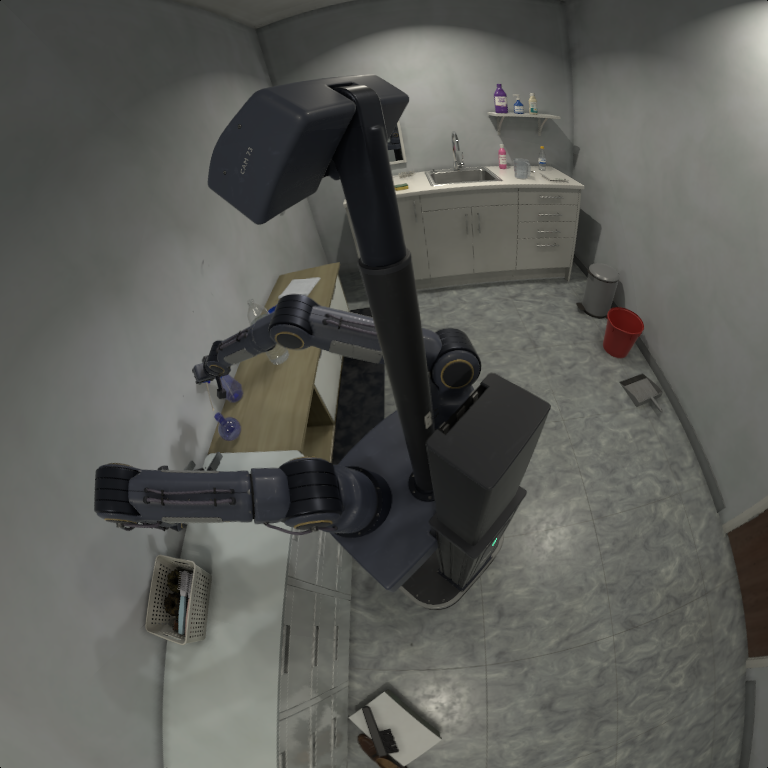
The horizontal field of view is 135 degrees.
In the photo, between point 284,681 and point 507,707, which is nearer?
point 284,681

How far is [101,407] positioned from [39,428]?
0.692 ft

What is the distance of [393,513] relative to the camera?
26.14 inches

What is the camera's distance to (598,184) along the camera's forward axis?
6.154ft

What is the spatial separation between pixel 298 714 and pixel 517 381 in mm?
1976

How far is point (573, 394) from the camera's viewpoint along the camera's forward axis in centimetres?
176.8

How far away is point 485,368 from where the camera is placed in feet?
6.670

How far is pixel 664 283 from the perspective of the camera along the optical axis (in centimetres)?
145.6

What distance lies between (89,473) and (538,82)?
3492 millimetres

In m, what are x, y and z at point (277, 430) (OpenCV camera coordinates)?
(-0.379, 0.165, 1.114)

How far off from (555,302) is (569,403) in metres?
1.020

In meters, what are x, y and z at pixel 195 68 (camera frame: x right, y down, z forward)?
(-0.915, -1.532, 0.856)

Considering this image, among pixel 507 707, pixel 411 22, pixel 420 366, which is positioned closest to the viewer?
pixel 420 366

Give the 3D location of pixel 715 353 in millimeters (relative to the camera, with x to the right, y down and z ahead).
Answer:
(1770, -163, 1097)

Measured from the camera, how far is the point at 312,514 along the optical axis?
0.486m

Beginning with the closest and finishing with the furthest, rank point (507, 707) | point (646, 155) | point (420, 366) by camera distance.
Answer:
point (420, 366) < point (507, 707) < point (646, 155)

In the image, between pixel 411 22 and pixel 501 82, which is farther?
pixel 501 82

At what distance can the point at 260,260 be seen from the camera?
1.676 metres

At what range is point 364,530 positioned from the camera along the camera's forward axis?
62.8cm

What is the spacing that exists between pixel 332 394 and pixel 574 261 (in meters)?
2.694

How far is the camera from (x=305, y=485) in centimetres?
50.6

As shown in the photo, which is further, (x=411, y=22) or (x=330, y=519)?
(x=411, y=22)

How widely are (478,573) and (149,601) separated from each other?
1.125m
